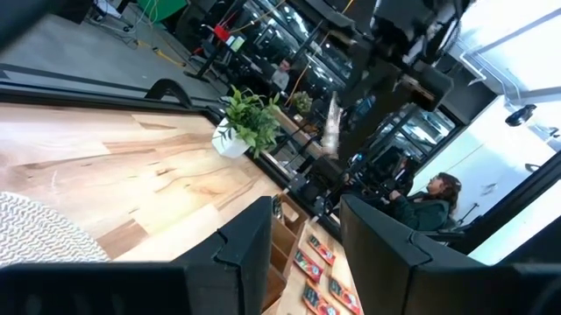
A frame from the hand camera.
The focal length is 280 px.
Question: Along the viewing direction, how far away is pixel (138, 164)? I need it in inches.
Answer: 16.0

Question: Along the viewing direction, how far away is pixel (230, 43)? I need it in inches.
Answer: 156.1

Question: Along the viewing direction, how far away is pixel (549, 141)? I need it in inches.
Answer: 120.2

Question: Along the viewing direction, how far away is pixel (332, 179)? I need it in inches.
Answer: 28.6

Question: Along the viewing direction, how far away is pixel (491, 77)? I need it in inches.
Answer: 131.2

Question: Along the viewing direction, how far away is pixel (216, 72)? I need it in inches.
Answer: 163.3

